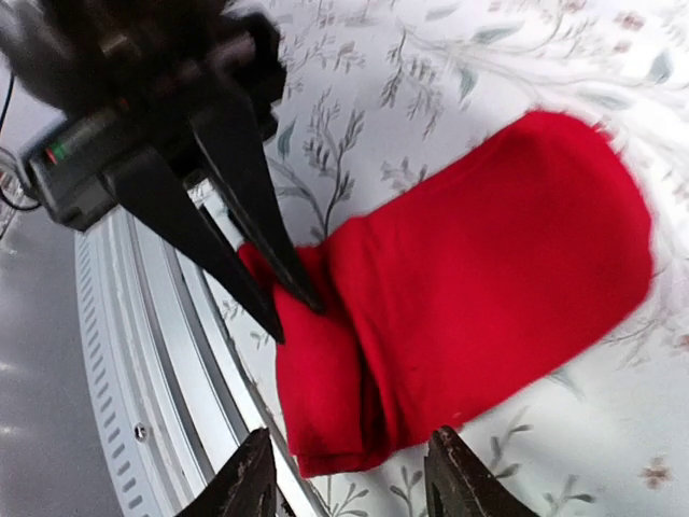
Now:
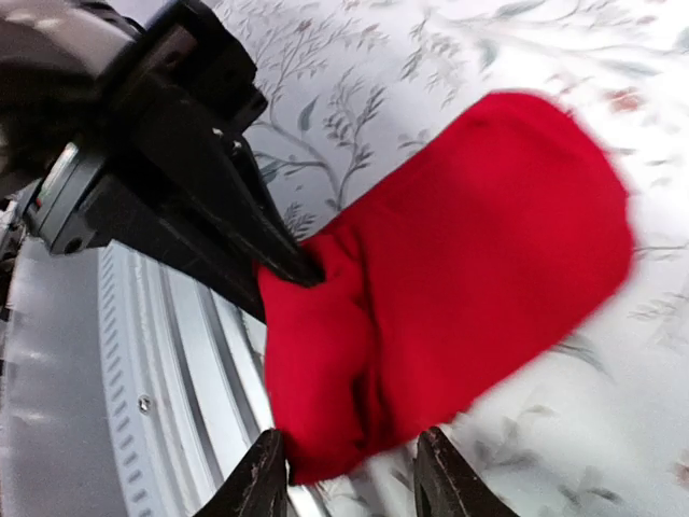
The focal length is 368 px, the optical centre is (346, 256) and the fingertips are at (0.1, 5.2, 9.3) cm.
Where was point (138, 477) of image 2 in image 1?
[139, 501]
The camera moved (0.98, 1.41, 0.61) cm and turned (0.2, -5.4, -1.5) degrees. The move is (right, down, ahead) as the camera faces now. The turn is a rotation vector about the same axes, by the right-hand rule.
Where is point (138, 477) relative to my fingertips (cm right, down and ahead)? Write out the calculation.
Match in image 1: (139, 501)
Lens distortion: too large to triangulate
Estimated depth ≈ 15.4 cm
Right of the camera ≈ -11.4 cm
Down from the camera ≈ 12.2 cm
Offset = (right, down, depth) - fingertips = (-11.4, 12.2, 15.4) - (0.1, 5.2, 9.3) = (-11.5, 7.0, 6.1) cm
Would closing now pinch that exact spot? no
